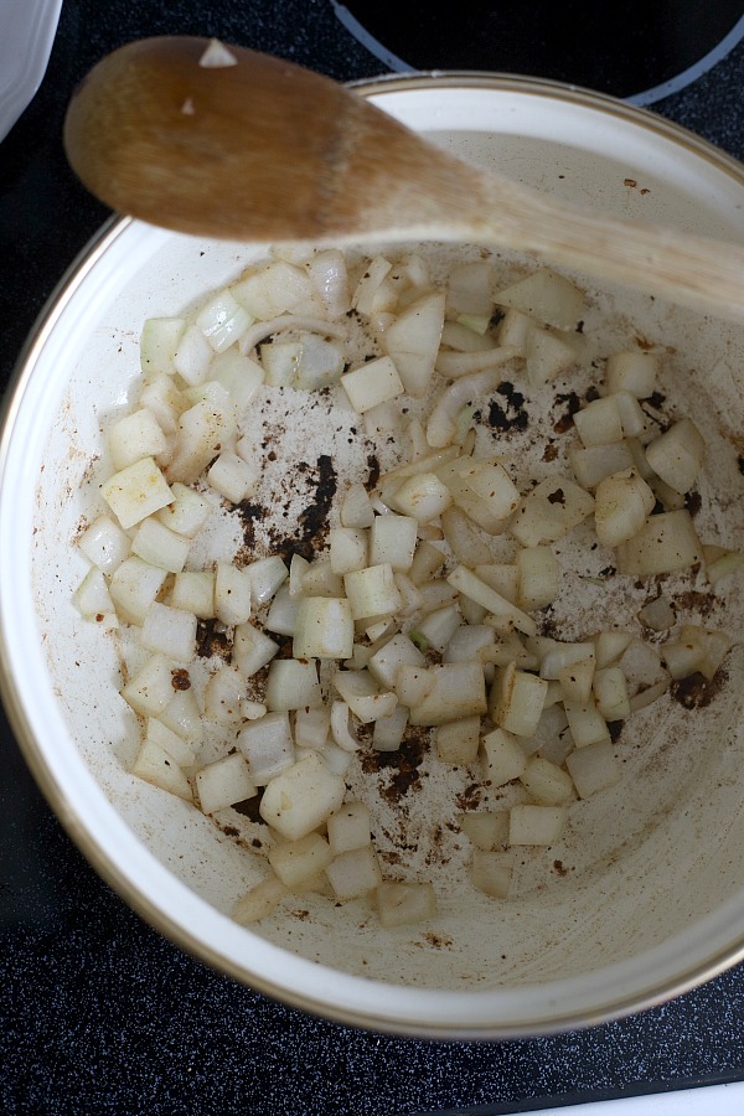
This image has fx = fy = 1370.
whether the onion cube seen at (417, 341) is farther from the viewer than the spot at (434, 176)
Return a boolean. true
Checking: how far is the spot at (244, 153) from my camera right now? 25.3 centimetres
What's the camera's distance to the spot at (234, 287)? 32.5 centimetres
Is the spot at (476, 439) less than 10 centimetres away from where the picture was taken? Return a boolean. false
